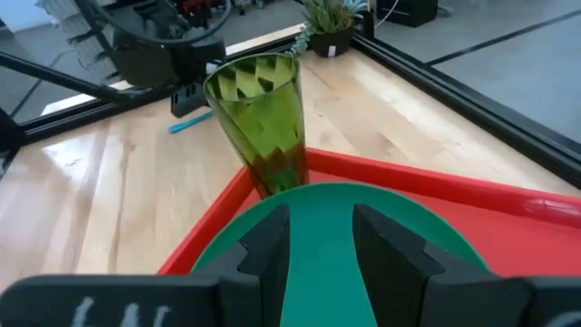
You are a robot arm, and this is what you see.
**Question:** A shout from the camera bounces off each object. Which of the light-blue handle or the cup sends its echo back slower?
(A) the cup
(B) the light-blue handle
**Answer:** B

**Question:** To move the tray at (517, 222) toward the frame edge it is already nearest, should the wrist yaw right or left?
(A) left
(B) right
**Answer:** A

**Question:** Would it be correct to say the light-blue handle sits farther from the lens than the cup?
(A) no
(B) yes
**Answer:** B

